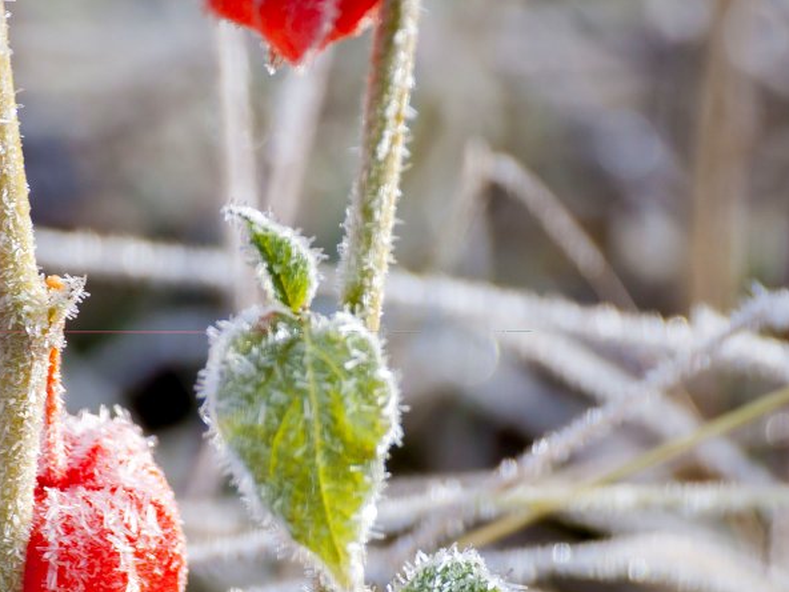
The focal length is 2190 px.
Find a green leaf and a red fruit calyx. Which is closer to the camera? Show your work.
Green leaf: at (305, 427), depth ≈ 31.8 cm
Red fruit calyx: at (77, 560), depth ≈ 35.1 cm
Comparison: 31.8 < 35.1
Closer: green leaf
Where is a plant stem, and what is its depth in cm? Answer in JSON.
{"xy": [387, 104], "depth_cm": 33.2}
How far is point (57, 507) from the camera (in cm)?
35.5
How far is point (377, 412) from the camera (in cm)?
31.8
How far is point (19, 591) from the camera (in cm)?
34.7
